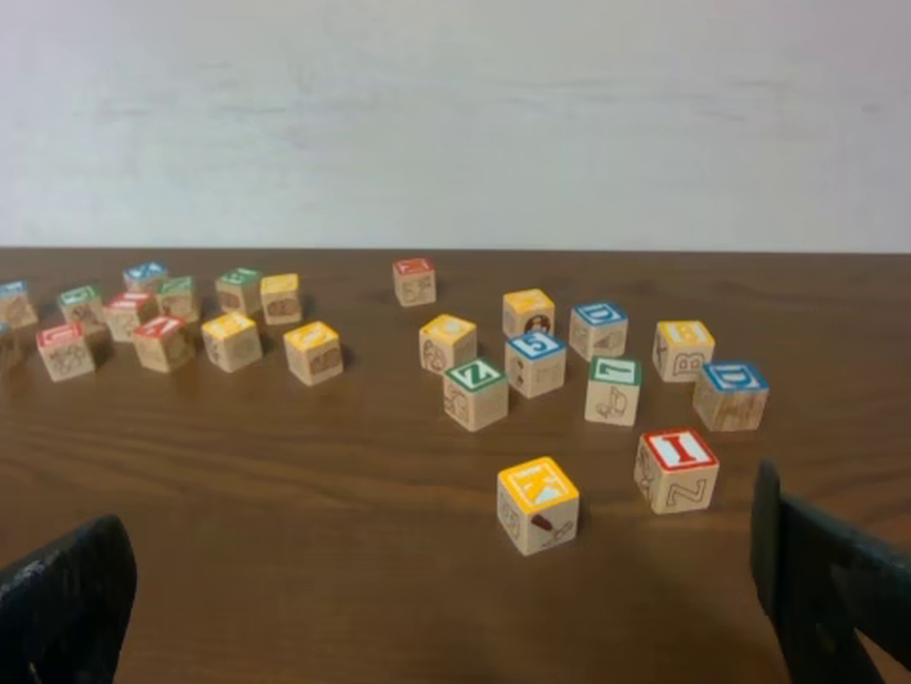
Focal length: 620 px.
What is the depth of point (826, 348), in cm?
44.3
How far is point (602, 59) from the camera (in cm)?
52.5
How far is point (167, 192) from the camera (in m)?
0.640
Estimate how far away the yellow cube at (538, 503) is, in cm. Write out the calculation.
Actual size ≈ 4.2 cm
Opposite edges: (524, 464), (553, 546)
Size in pixels = √((553 - 524)² + (546 - 464)²) = 87 px
Distance = focal length · actual size / size in pixels = 620 · 4.2 / 87 = 29.9 cm
